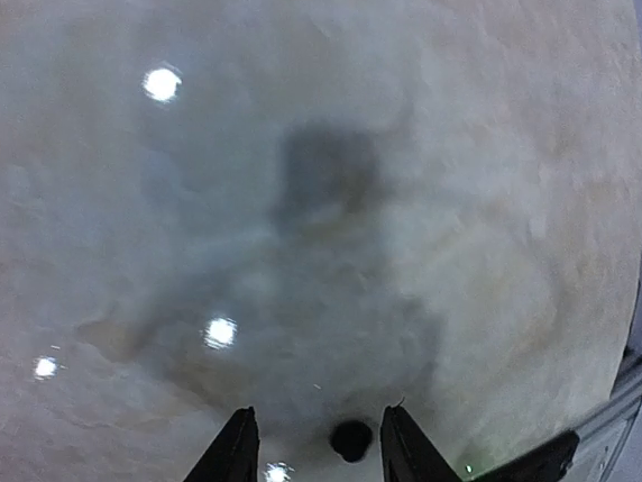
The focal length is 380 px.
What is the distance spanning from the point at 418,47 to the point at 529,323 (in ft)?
0.538

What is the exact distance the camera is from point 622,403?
0.894ft

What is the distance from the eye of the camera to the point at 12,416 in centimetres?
15.1

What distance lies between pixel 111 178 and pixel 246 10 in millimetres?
83

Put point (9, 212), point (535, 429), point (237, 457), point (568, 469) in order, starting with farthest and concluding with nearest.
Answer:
point (568, 469), point (535, 429), point (9, 212), point (237, 457)

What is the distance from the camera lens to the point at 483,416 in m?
0.217

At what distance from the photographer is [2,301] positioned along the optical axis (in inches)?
5.32

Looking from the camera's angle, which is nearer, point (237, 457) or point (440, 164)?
point (237, 457)

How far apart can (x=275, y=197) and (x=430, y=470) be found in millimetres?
113

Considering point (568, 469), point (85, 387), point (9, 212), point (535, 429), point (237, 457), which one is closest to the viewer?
point (237, 457)

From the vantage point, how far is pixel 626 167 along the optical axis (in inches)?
7.43

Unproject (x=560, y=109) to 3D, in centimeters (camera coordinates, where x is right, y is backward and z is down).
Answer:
(12.6, -16.6, -6.8)

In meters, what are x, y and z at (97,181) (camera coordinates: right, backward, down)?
(-0.088, -0.132, -0.023)

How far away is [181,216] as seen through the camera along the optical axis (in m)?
0.144

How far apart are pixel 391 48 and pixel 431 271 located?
101mm

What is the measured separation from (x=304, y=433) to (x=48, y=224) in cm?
16.2

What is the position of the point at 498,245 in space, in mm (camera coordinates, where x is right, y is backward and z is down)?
(90, -180, 3)

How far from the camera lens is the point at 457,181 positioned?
0.165 m

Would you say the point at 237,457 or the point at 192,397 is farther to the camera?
the point at 192,397

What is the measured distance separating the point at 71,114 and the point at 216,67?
61 mm

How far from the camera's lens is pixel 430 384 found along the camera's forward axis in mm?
196

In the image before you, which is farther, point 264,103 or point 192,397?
point 192,397

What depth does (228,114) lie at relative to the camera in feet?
0.448
